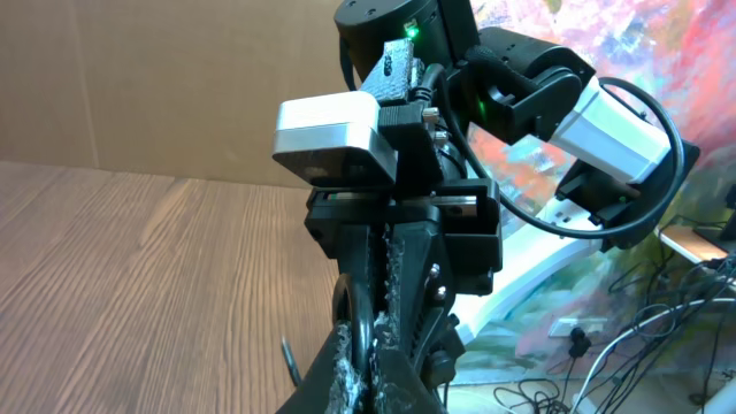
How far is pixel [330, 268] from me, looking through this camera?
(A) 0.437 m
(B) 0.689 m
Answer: B
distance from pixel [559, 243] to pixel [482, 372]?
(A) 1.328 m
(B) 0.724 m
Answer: A
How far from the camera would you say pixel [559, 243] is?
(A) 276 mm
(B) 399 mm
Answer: B
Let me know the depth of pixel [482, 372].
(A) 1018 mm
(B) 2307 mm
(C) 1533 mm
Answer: C
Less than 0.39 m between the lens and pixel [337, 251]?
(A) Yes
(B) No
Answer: A
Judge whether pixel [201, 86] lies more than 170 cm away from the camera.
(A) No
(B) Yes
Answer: A
